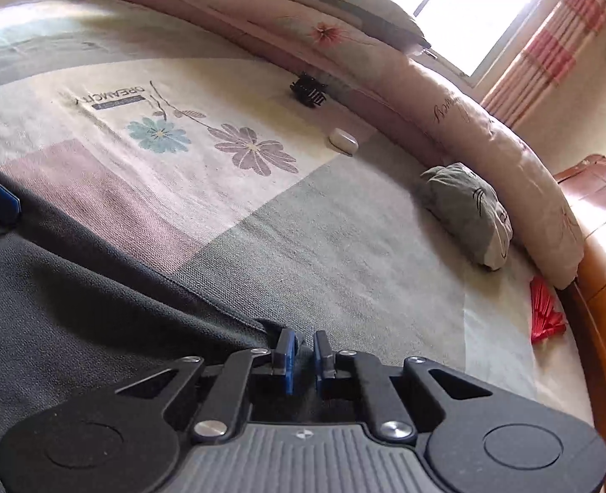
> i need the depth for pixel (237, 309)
184 mm
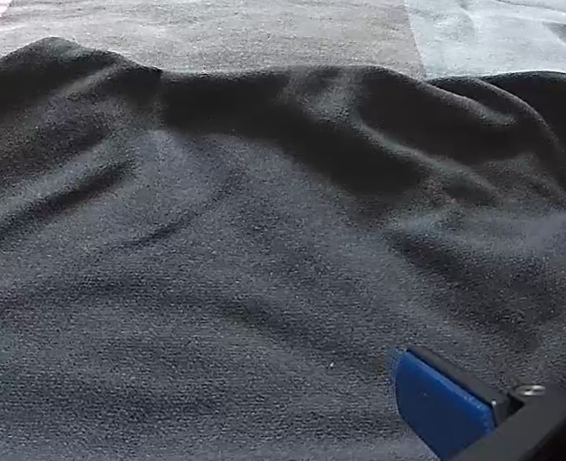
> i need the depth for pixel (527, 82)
274 mm
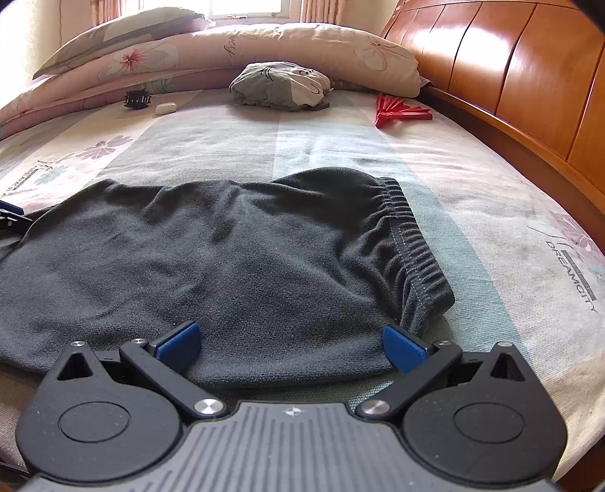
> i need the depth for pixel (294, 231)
204 mm
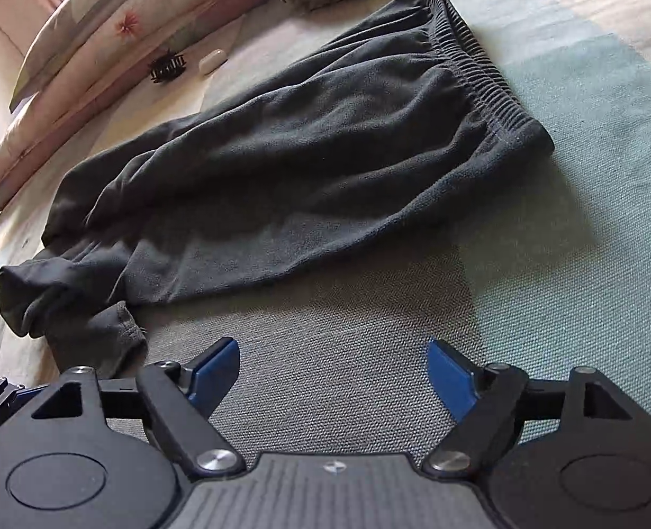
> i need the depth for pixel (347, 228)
218 mm
